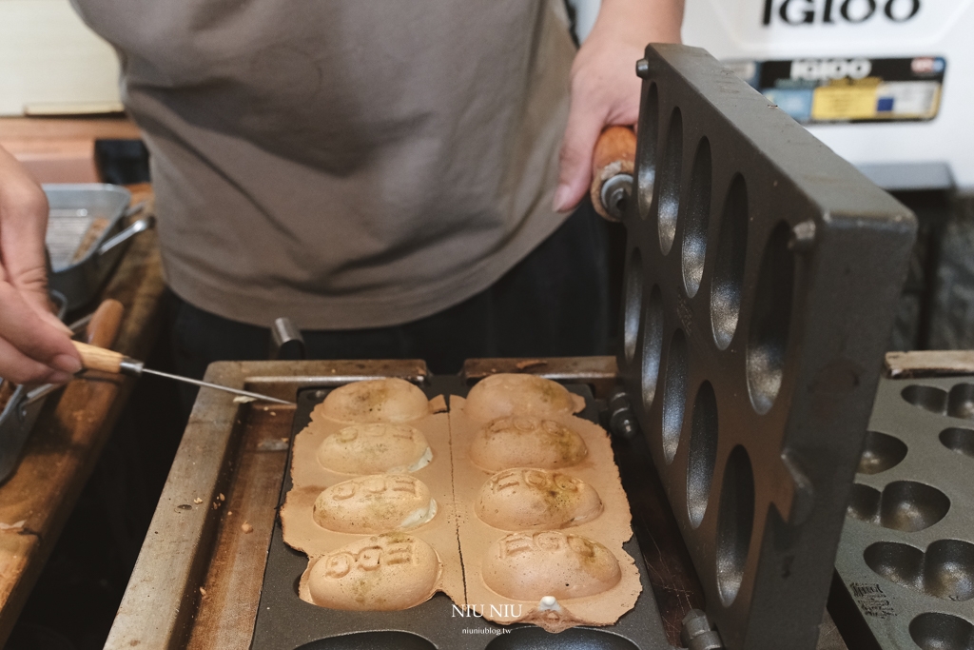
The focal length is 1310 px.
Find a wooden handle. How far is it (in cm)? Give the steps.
Location: (612, 161)
Endpoints: (595, 210), (623, 127)
Apparent size = √((623 - 595)² + (210 - 127)²) = 88 px
Real size ≈ 5.3 cm
Distance = focal length · real size / apparent size = 1310 · 5.3 / 88 = 78.9 cm
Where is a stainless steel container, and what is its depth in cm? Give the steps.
Location: (75, 230)
Endpoints: (69, 310), (98, 184)
Apparent size = √((98 - 69)² + (310 - 184)²) = 129 px
Real size ≈ 11.4 cm
Distance = focal length · real size / apparent size = 1310 · 11.4 / 129 = 115.8 cm
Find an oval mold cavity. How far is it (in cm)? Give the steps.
Location: (770, 321)
Endpoints: (759, 412), (782, 221)
Apparent size = √((782 - 759)² + (412 - 221)²) = 192 px
Real size ≈ 8.7 cm
Distance = focal length · real size / apparent size = 1310 · 8.7 / 192 = 59.4 cm
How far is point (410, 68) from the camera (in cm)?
90.4
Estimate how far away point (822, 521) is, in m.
0.574
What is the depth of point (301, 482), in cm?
72.4
